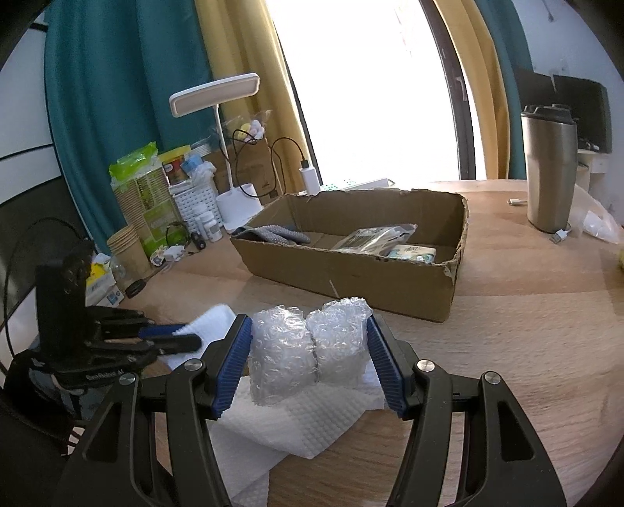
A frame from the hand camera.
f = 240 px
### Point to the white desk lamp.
(239,205)

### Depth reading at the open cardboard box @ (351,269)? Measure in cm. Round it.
approx. 20 centimeters

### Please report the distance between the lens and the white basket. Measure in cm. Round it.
approx. 50 centimeters

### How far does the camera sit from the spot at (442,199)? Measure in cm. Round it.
approx. 23 centimeters

